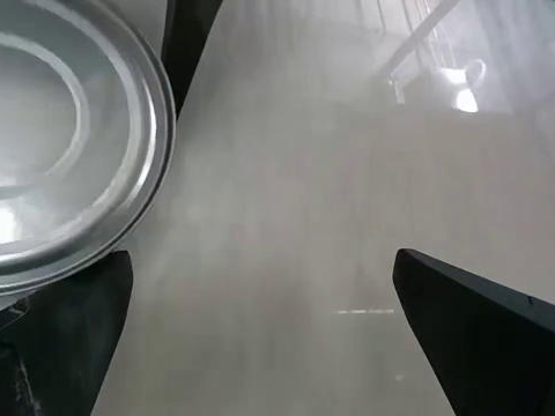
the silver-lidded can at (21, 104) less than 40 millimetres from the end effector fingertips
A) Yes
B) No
B
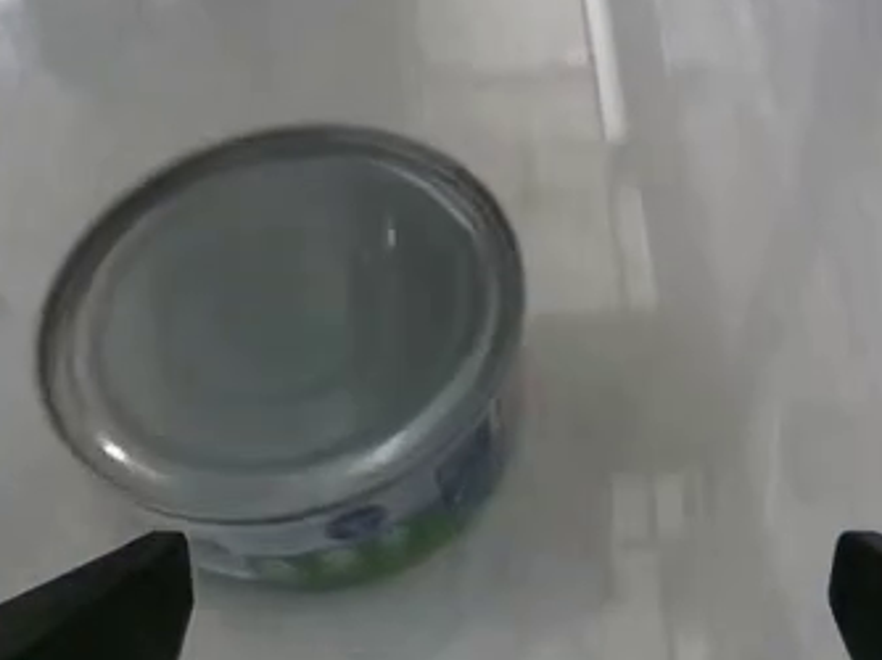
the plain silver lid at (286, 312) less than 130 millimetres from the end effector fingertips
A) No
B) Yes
B
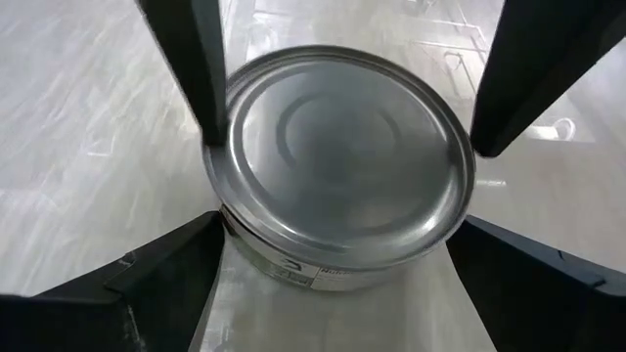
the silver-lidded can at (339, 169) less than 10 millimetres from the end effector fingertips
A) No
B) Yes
A
